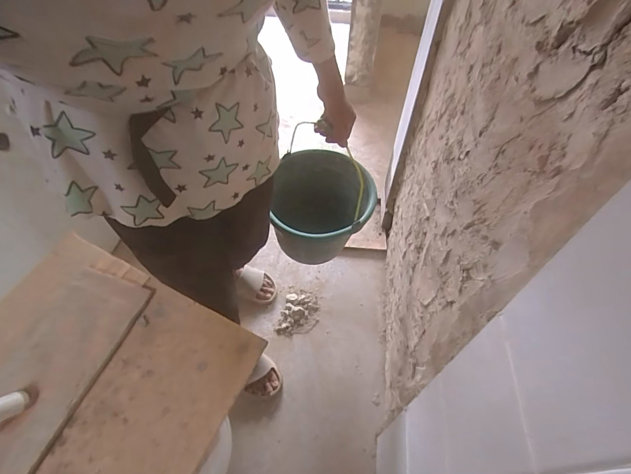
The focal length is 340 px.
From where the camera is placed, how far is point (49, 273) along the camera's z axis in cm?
63.1

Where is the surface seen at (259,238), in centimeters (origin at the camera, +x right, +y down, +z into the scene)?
(-13.0, 0.4, 78.1)

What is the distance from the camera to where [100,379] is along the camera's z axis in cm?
54.7

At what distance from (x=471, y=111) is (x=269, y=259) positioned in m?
0.885

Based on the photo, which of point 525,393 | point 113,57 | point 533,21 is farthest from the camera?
point 533,21

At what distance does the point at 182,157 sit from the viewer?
42.2 centimetres

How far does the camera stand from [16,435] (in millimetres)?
500

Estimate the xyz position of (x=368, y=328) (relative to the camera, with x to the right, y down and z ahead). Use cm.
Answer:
(17.5, 30.2, 111.5)

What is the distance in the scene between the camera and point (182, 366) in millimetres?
559

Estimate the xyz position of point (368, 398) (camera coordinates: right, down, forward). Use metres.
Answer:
(0.153, 0.469, 0.974)

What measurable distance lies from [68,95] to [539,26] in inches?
19.33

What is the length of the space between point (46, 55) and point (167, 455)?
533mm

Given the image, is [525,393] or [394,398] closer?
[525,393]

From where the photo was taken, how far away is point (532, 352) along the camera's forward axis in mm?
290

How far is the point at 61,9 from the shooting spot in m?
0.194

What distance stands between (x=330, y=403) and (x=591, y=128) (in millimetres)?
921

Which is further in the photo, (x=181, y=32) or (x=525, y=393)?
(x=525, y=393)

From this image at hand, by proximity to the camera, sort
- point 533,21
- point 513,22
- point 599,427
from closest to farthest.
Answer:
point 599,427, point 533,21, point 513,22

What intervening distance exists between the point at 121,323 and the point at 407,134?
886mm

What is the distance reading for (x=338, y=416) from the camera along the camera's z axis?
949 millimetres

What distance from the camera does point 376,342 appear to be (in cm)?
107.9

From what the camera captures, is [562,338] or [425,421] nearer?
[562,338]

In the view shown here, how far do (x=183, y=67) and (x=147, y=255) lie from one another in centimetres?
30.7
